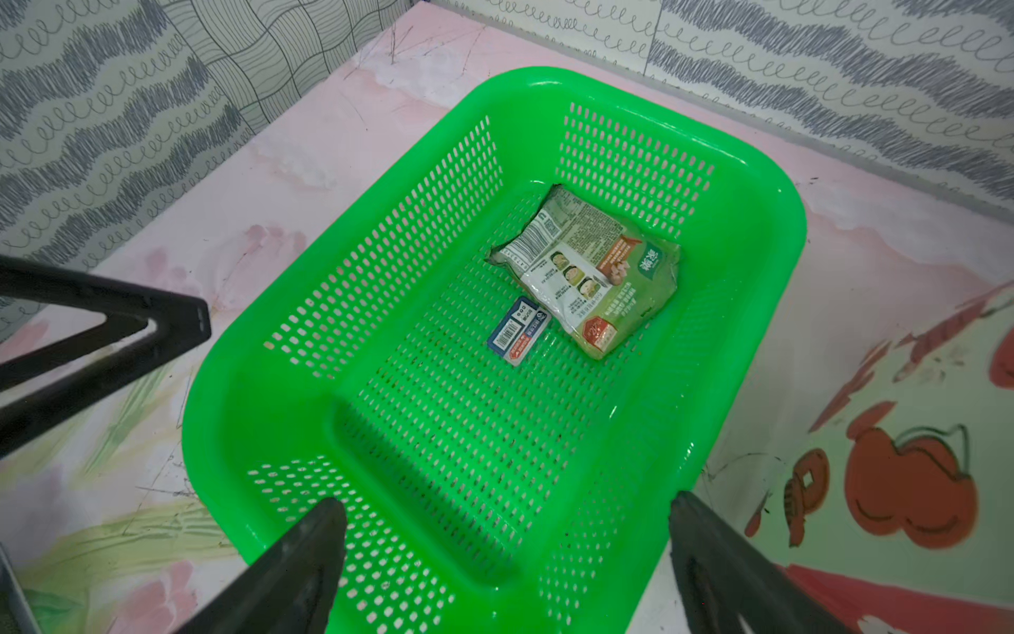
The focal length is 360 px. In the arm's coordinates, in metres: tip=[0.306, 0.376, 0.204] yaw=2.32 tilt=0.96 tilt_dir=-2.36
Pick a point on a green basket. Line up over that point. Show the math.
Green basket: pixel (505, 476)
Going straight down, the gripper lands at: (516, 514)
Offset right in the image: about -0.009 m
Offset up in the image: about 0.023 m
Image right, in the arm's axes = (cos(yaw), sin(yaw)) = (cos(2.32), sin(2.32)) = (-0.681, 0.732)
Image up, in the arm's axes = (-sin(yaw), cos(yaw)) = (-0.732, -0.681)
Move = offset right * image right + offset up * image up = -0.009 * (-0.681, 0.732) + 0.023 * (-0.732, -0.681) = (-0.011, -0.022) m
Target = tip + move = (0.306, 0.376) + (-0.011, -0.022) = (0.295, 0.354) m
Length of the move = sqrt((-0.011)^2 + (-0.022)^2) = 0.025 m
Lined up before moving (within 0.02 m)? 0.025 >= 0.02, so no
